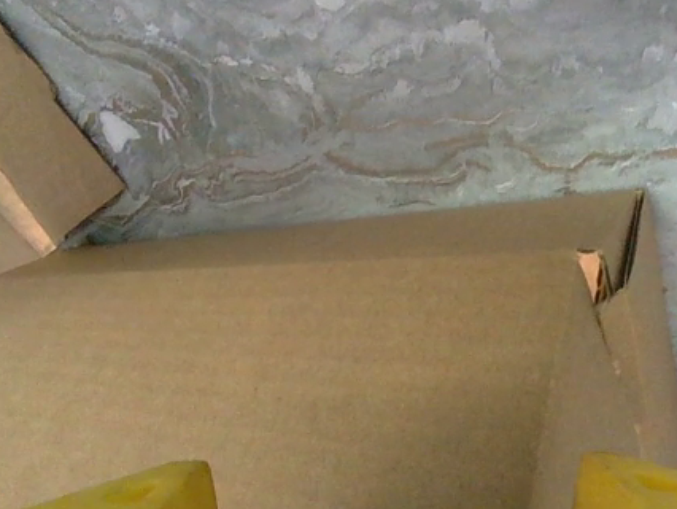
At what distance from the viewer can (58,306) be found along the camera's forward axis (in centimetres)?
24.5

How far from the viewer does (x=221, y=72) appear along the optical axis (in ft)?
0.75

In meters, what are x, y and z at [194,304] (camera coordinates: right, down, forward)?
(-0.045, 0.016, 0.199)

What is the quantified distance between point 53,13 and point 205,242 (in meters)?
0.11

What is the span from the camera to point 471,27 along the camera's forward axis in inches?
6.79

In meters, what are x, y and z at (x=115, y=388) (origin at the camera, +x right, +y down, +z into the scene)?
(-0.067, 0.040, 0.192)

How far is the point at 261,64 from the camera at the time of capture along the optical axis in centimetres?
21.7

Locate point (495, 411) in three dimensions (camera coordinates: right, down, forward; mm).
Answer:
(31, 31, 120)

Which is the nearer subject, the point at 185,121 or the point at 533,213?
the point at 533,213

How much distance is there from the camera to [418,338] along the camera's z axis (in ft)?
0.47

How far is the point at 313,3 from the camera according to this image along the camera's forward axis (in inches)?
7.63

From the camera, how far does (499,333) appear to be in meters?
0.13

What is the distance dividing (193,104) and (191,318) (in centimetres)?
9.2

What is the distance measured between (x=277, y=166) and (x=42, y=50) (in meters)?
0.12

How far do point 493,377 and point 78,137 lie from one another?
0.23 meters

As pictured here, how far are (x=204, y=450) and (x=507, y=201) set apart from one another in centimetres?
11.7

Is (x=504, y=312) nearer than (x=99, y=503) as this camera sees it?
No

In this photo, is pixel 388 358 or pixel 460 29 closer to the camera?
pixel 388 358

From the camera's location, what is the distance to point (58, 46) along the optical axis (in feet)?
0.86

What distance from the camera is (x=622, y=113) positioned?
16.4 centimetres

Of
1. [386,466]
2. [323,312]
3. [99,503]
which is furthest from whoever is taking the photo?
[323,312]

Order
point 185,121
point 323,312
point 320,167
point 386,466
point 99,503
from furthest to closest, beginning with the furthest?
point 185,121 → point 320,167 → point 323,312 → point 386,466 → point 99,503

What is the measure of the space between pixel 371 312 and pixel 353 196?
0.08 meters
